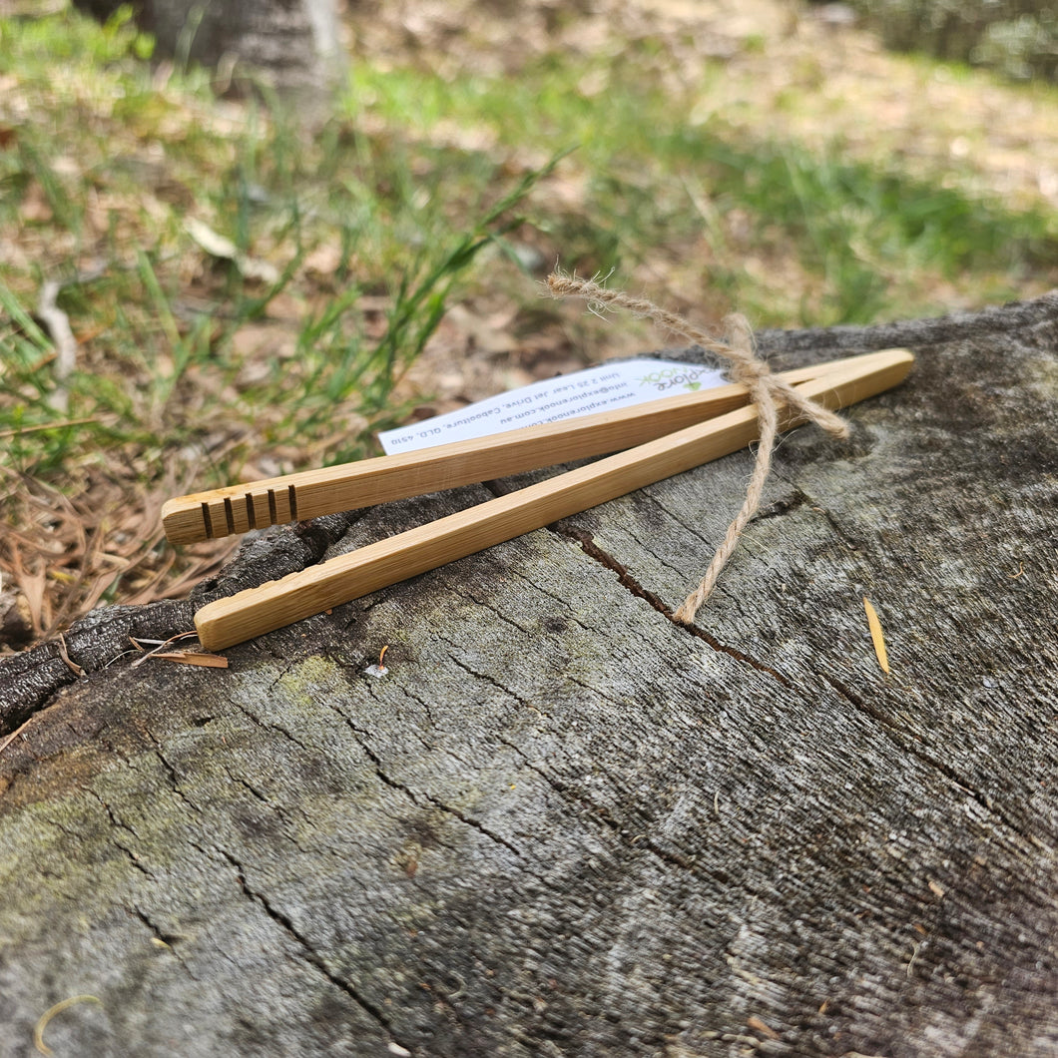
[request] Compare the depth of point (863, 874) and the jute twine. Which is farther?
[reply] The jute twine
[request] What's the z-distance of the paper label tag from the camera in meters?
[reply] ~0.305 meters
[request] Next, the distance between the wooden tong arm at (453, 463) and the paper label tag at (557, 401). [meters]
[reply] ~0.038 meters
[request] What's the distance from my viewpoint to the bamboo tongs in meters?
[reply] ~0.284 meters
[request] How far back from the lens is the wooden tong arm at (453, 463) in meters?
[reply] ~0.279 meters
